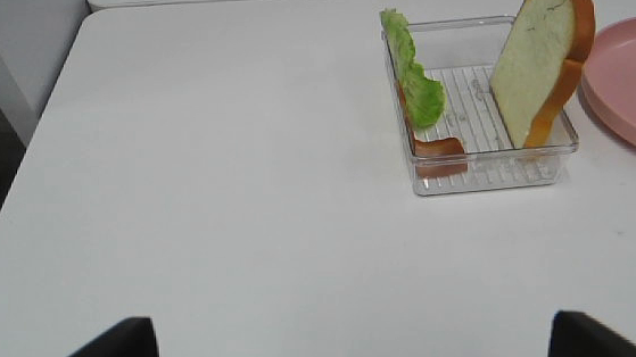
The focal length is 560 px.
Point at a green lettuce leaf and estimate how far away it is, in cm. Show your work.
Pixel: (423, 91)
Endpoints: (399, 14), (432, 125)
Apparent span = √((432 - 399)² + (125 - 14)²) = 116 px
Physical span ≈ 10.4 cm
Depth = focal length · physical span / apparent span = 560 · 10.4 / 116 = 50.2 cm
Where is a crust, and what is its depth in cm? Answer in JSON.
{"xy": [585, 26], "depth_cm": 41.0}
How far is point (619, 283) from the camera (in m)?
0.411
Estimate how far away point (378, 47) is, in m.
0.613
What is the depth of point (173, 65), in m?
0.600
